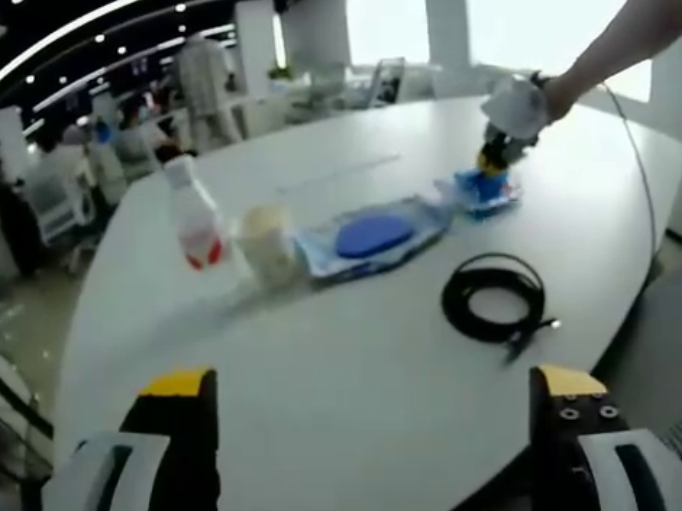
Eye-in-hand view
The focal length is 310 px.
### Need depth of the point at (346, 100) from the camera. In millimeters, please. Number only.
2656

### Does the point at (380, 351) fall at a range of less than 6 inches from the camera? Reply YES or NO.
NO

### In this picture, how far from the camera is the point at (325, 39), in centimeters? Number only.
432.9

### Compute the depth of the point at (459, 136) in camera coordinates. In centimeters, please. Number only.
77.5

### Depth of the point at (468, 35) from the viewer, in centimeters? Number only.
218.2

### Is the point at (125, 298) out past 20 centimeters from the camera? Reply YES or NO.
YES

